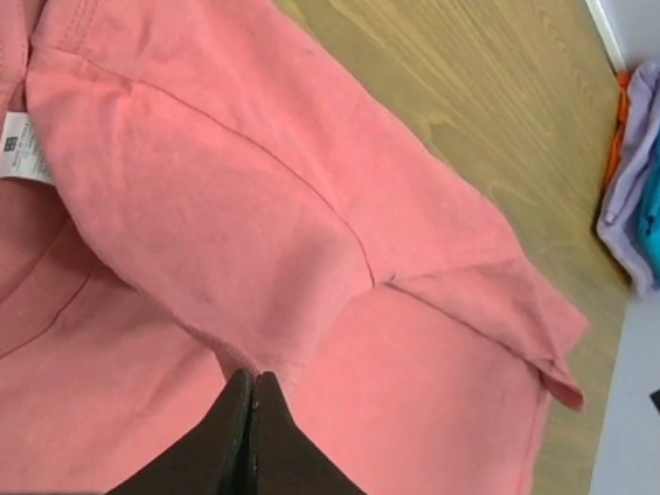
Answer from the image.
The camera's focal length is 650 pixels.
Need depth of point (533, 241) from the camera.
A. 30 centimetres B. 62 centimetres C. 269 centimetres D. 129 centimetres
B

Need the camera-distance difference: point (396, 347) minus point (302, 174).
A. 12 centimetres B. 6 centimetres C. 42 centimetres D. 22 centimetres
A

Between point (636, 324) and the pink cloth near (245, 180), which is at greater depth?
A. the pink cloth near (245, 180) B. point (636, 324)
B

